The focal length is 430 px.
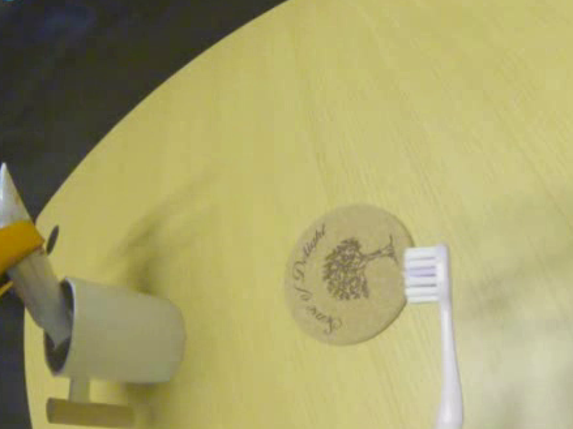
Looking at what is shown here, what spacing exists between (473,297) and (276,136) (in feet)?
0.80

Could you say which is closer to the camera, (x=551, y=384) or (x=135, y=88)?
(x=551, y=384)

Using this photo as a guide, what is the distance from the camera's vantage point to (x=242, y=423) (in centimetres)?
26.5

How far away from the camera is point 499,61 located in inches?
11.54

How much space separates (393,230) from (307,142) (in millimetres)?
132

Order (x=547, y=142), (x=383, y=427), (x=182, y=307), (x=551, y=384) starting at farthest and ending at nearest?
(x=182, y=307) → (x=547, y=142) → (x=383, y=427) → (x=551, y=384)

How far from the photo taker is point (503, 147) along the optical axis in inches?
9.81

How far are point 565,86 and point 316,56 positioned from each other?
25.3 cm

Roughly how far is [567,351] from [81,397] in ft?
1.16

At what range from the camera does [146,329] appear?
316 mm

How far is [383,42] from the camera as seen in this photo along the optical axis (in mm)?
384

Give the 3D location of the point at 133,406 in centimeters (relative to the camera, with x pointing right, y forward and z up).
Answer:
(-15.8, 35.5, -18.3)

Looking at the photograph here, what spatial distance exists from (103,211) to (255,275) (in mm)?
346

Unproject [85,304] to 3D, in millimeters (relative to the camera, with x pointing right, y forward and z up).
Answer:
(-148, 281, -56)

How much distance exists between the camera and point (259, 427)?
25.5 cm

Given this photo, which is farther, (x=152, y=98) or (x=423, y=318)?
(x=152, y=98)

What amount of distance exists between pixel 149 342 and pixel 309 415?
0.15m

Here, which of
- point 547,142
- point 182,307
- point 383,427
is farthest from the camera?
point 182,307

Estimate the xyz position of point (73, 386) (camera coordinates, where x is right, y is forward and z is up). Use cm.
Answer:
(-18.7, 29.9, -13.3)

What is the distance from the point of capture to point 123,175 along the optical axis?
567 mm

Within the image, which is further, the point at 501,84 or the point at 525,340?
the point at 501,84

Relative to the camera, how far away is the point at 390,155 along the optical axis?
0.973 feet

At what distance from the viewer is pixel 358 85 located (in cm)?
36.3
